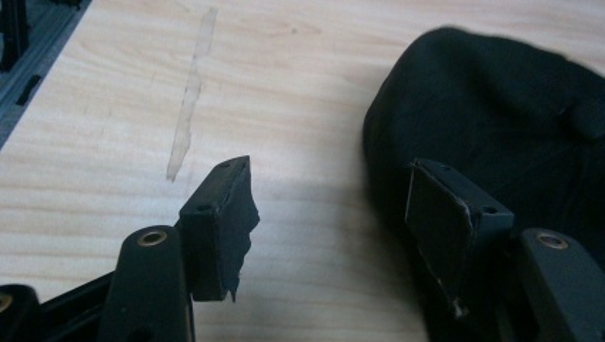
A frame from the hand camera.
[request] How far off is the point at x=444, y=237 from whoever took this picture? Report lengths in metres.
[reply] 0.080
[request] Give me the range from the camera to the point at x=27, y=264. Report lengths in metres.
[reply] 0.127
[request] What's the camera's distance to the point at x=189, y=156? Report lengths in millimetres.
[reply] 166
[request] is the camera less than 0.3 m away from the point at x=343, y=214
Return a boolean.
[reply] True
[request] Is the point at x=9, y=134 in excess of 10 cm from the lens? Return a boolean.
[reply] True
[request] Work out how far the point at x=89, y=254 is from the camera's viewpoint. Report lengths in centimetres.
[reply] 13.3
